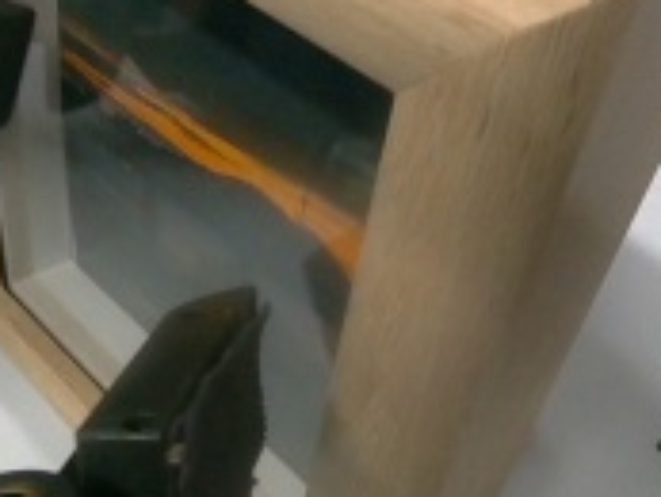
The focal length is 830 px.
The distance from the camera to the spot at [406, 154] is 7.5 centimetres.
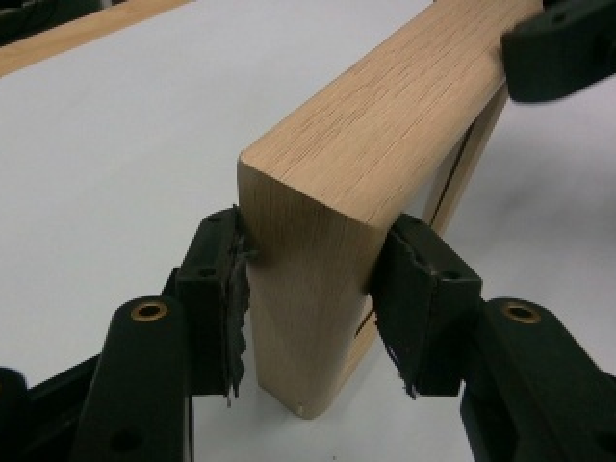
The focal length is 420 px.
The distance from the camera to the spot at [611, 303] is 21.0 centimetres.
